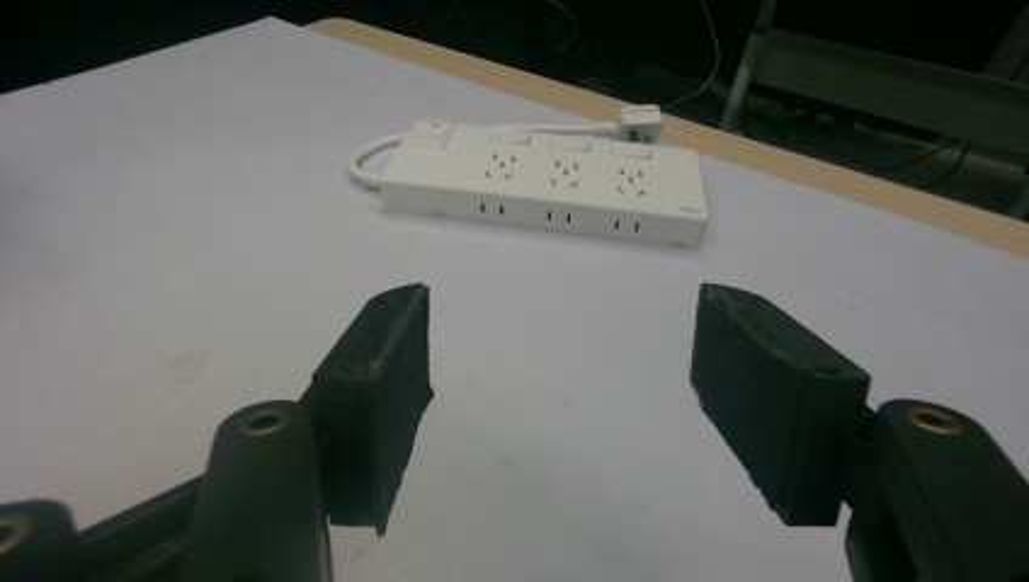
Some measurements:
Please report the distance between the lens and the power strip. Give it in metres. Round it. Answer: 0.35
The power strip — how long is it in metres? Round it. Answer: 0.21
